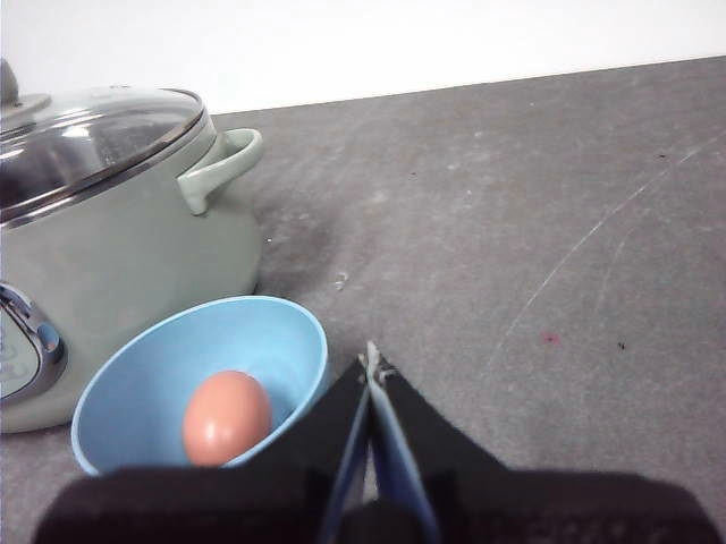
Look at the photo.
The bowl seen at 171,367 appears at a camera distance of 11.2 inches.
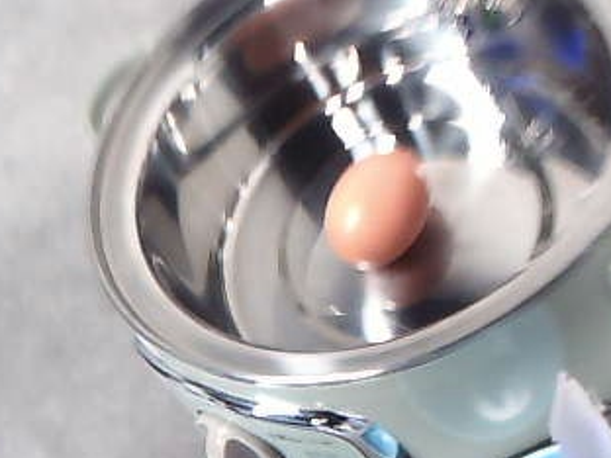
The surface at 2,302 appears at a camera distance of 22.1 inches.
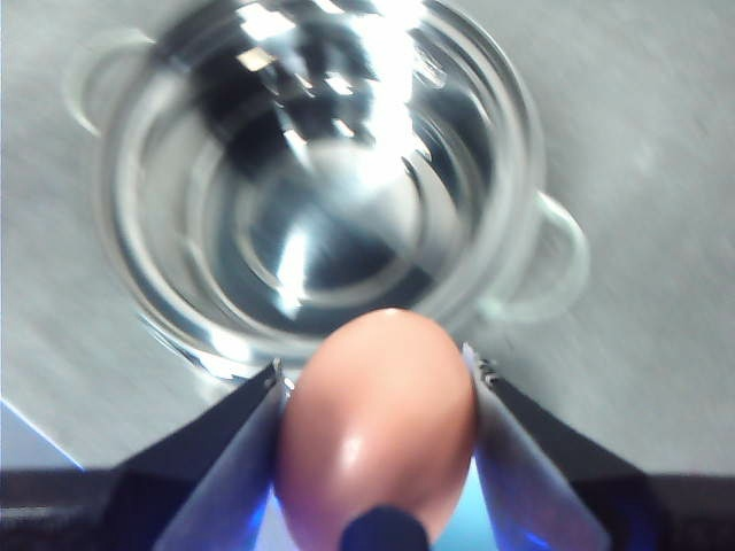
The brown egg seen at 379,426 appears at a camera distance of 4.0 inches.
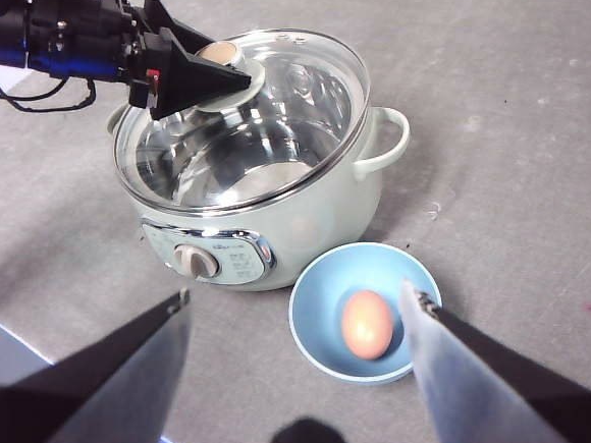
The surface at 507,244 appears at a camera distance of 16.9 inches.
